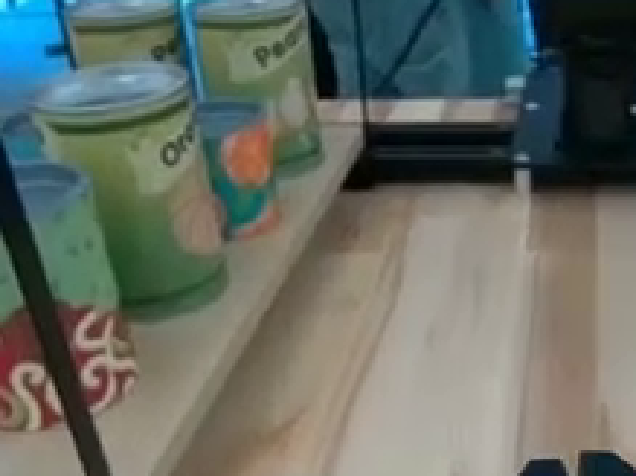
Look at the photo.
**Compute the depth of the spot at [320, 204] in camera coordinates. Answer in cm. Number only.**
54.9

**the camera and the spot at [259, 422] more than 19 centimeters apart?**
Yes

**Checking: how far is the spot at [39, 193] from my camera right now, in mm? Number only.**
374

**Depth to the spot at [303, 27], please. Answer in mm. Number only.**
562

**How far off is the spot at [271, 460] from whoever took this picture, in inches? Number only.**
16.1

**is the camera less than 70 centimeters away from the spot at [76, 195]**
Yes

